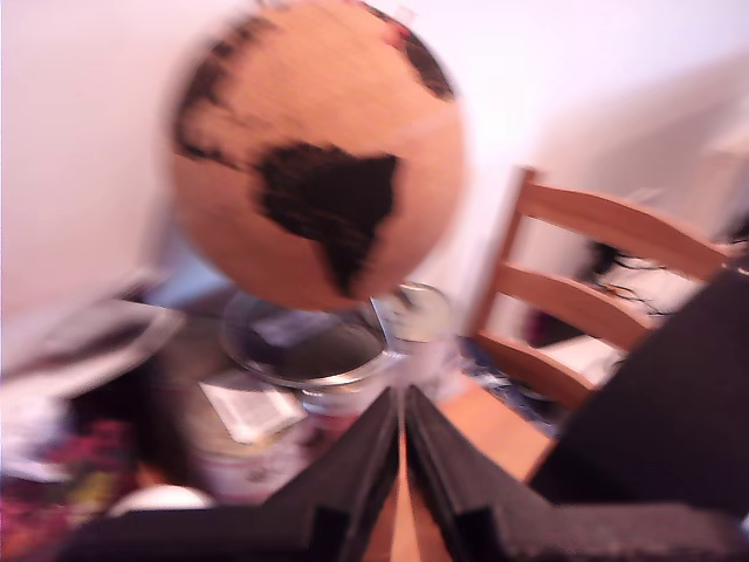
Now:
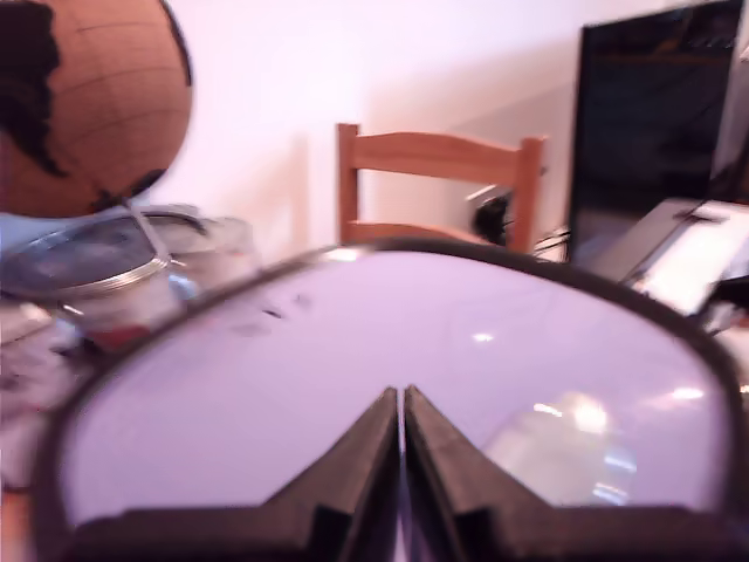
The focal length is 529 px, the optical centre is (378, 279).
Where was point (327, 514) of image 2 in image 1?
on the gripper
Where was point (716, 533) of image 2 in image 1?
on the gripper
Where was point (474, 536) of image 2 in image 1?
on the gripper
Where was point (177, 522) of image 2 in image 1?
on the gripper
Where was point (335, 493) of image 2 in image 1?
on the gripper
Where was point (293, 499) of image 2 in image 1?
on the gripper
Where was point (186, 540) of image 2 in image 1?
on the gripper
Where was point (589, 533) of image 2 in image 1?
on the gripper
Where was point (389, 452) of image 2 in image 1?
on the gripper
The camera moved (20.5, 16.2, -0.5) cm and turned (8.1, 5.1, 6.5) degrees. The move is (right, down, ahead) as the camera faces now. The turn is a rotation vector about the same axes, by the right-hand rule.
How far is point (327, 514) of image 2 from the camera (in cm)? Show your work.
Same point in image 1: it moves with the camera, so can't triangulate
Estimated depth ≈ 6.3 cm
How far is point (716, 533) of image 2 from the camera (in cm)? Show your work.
Same point in image 1: it moves with the camera, so can't triangulate
Estimated depth ≈ 5.3 cm
